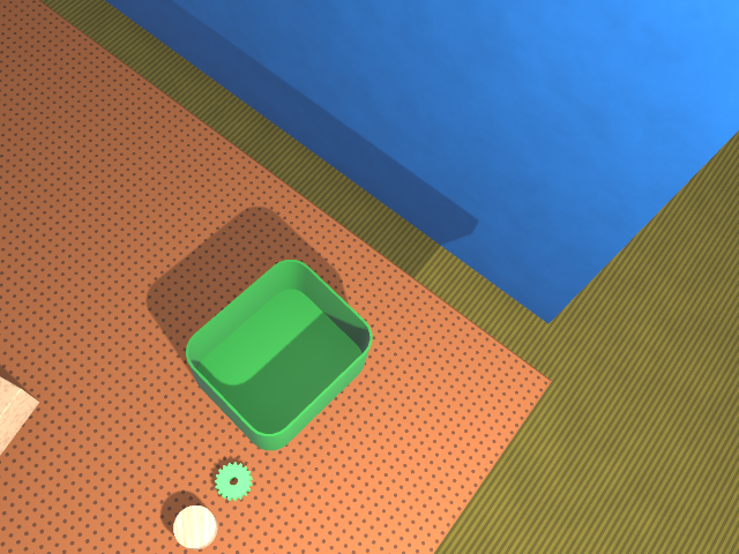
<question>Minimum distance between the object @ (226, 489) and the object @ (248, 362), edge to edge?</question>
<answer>About 20 millimeters.</answer>
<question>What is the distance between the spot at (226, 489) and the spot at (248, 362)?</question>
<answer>About 114 millimeters.</answer>
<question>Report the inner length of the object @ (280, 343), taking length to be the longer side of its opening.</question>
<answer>About 128 millimeters.</answer>
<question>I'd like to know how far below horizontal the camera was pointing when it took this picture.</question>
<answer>About 67 deg.</answer>
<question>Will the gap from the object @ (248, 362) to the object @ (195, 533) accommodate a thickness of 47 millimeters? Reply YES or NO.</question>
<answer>YES.</answer>
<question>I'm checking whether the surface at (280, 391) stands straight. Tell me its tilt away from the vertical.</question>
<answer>About 90 deg.</answer>
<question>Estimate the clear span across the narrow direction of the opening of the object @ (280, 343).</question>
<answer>About 107 millimeters.</answer>
